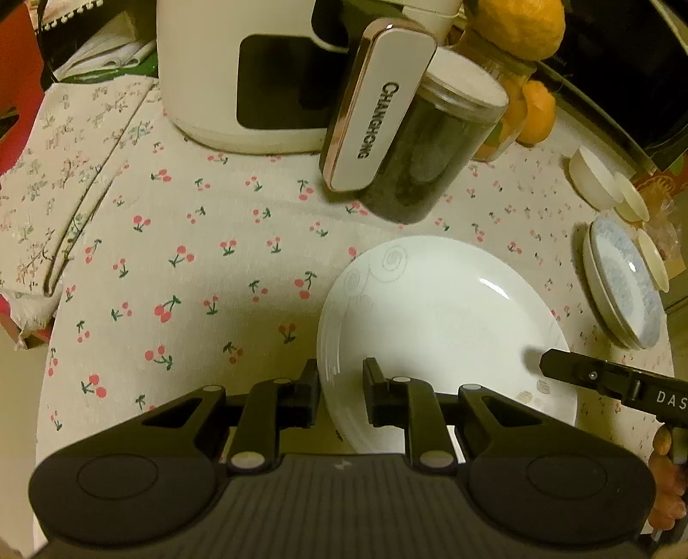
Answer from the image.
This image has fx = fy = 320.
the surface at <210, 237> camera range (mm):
190
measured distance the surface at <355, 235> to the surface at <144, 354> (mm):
154
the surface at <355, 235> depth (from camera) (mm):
215
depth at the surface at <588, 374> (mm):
139
